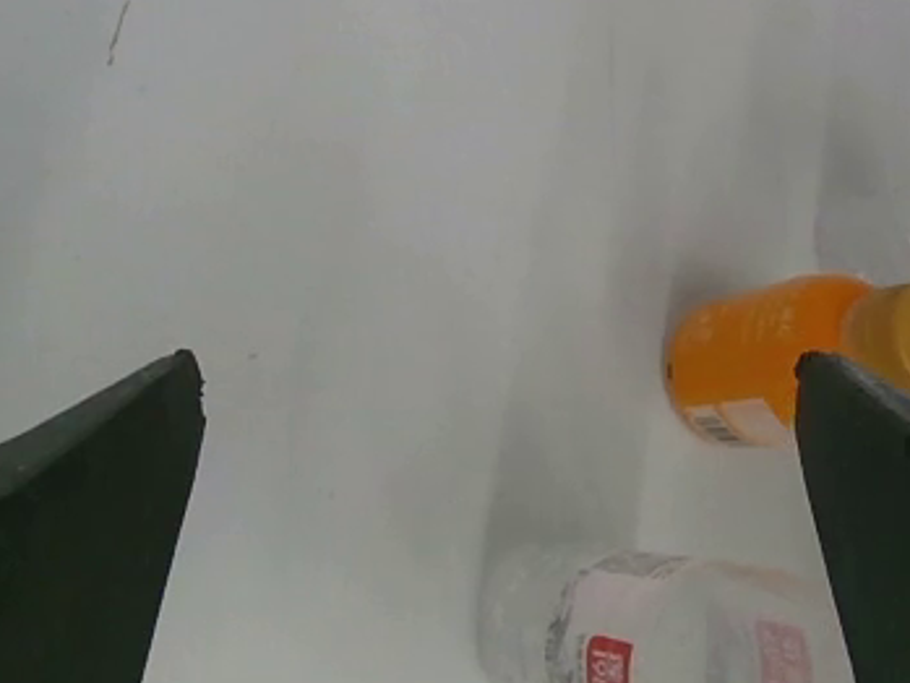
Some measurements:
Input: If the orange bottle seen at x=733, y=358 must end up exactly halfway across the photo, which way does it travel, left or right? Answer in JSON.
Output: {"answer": "left"}
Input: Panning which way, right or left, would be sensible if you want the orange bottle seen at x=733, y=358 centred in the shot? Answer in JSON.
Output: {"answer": "right"}
